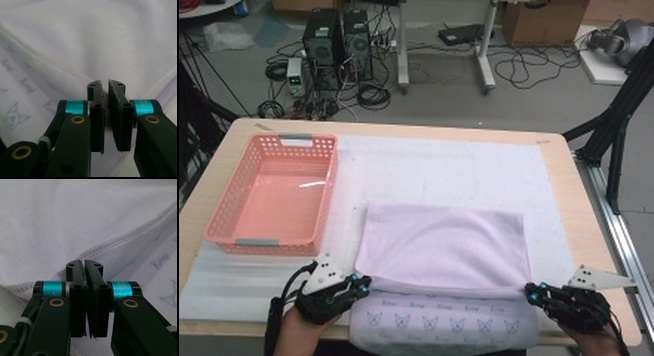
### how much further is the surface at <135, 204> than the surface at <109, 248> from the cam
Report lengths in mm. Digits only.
82

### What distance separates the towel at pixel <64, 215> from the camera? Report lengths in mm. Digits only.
194

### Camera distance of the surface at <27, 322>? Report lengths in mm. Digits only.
64

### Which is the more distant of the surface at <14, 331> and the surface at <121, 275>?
surface at <121, 275>

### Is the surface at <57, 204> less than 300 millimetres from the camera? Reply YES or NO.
YES.

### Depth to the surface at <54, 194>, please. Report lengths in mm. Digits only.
209

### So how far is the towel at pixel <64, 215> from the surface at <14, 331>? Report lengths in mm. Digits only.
160

